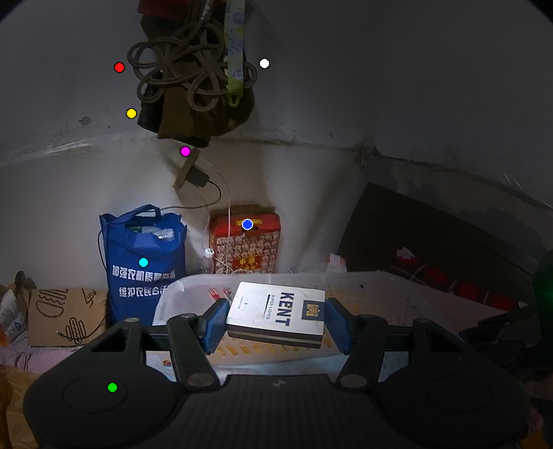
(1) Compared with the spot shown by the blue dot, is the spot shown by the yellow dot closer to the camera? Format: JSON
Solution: {"estimate": true}
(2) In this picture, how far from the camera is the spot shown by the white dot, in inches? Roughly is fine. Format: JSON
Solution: {"estimate_in": 28}
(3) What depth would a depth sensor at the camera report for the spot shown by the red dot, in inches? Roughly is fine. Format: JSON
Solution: {"estimate_in": 19}
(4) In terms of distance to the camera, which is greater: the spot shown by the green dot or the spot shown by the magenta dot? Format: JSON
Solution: {"estimate": "spot shown by the magenta dot"}
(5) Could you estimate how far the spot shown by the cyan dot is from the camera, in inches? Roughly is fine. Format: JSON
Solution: {"estimate_in": 25}
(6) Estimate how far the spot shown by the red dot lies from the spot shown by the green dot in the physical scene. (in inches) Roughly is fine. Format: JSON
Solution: {"estimate_in": 31}
